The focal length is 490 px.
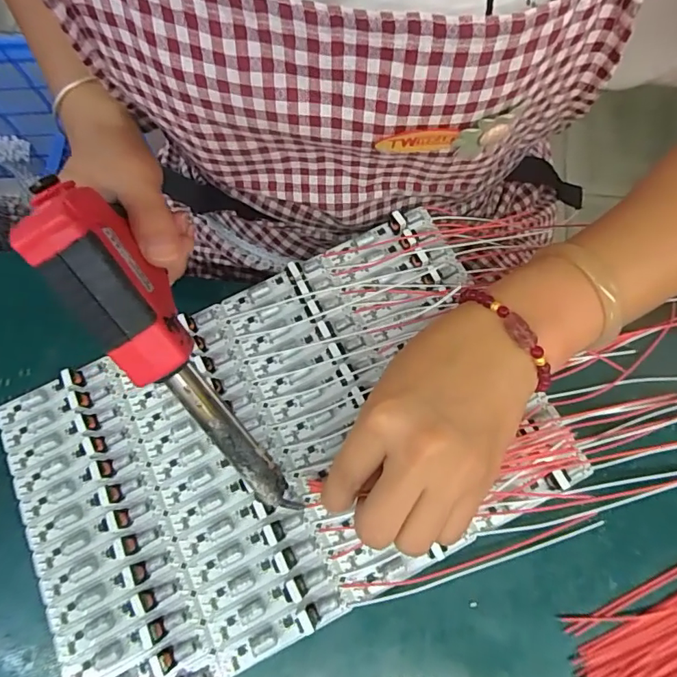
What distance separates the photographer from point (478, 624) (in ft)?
0.844

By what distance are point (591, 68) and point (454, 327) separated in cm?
14.7

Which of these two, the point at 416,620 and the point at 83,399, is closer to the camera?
the point at 416,620

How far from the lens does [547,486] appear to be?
0.271 m

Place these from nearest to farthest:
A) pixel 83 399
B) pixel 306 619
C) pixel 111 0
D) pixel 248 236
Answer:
pixel 111 0, pixel 306 619, pixel 83 399, pixel 248 236

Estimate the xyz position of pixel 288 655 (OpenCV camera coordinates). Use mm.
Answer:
(-26, 164, 261)

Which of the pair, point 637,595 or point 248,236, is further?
point 248,236

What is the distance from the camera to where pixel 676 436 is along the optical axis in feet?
0.900

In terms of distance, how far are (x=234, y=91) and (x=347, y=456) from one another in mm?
176

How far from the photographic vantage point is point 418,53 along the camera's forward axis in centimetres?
19.3

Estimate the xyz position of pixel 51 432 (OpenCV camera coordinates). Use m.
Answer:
(-0.172, 0.056, 0.300)

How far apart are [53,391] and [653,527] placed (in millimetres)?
358

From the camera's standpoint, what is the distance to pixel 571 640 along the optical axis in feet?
0.829

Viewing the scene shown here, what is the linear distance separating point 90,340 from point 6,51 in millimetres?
863

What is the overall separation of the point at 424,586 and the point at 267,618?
0.278ft

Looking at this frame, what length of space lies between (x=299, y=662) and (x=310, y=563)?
1.85 inches

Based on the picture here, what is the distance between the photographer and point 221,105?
0.225 meters

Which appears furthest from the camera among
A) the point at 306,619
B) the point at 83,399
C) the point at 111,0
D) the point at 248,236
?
the point at 248,236

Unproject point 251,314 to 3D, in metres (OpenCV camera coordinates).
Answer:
(-0.056, -0.016, 0.315)

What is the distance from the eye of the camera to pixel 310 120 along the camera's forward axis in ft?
0.748

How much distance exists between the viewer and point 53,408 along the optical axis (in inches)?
11.98

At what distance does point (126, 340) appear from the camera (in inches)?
8.09
